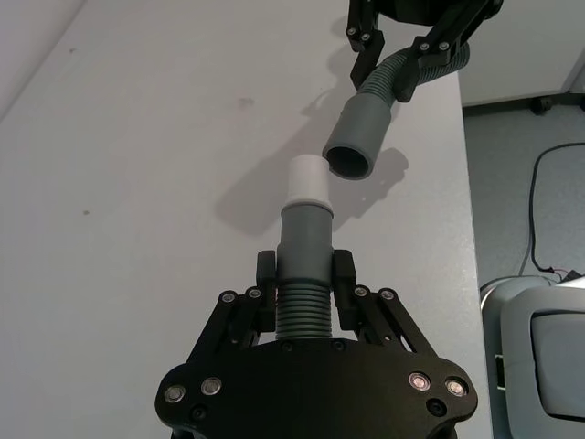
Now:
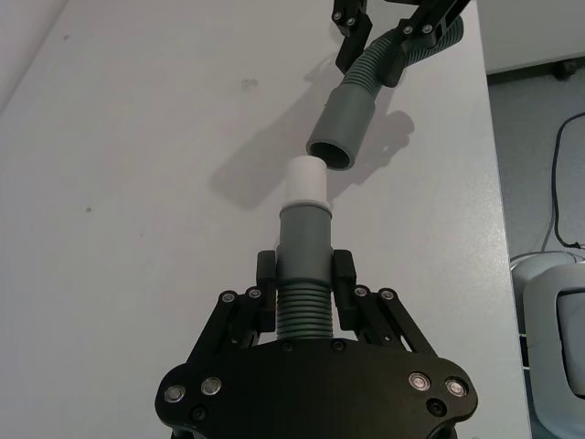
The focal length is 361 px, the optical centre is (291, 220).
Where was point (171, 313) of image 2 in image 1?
[163, 314]
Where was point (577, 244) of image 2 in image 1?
[551, 269]
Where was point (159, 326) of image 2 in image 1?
[151, 326]
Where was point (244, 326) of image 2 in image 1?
on the gripper
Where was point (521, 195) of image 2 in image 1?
[500, 221]
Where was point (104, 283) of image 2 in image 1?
[99, 284]
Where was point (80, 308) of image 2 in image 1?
[74, 308]
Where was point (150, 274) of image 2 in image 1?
[144, 278]
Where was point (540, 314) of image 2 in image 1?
[516, 334]
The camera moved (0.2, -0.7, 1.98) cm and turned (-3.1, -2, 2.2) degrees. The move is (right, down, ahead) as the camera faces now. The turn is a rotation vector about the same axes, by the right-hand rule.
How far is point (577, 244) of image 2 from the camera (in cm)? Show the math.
In image 1: (551, 269)
Lens distortion: small
Corrected for the turn = (551, 269) rotated by (3.1, 2, -2.2) degrees = (571, 240)
Disparity in x = 571 - 577 = -6 px, too small to triangulate
Estimated depth ≈ 88.4 cm
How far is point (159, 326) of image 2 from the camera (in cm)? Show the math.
In image 1: (151, 326)
Lens distortion: small
Corrected for the turn = (151, 326) rotated by (3.1, 2, -2.2) degrees = (171, 309)
Disparity in y = 309 - 326 = -17 px
Pixels from centre = 309 - 220 = 89 px
Depth = (focal length * move down - pixels from centre * move ahead) / disparity = (361 * (-0.7) - 89 * 1.98) / (-17) = (-252.7 - 176.22) / (-17) = -428.92 / (-17) = 25.2 cm
